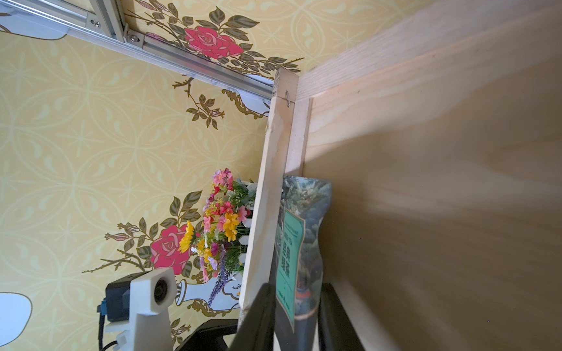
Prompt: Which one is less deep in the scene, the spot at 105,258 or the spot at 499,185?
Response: The spot at 499,185.

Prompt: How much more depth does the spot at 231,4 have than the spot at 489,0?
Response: 260mm.

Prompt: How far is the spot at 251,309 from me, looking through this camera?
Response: 79mm.

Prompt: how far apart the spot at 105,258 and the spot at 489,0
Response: 685mm.

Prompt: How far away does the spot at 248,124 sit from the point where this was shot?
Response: 645mm.

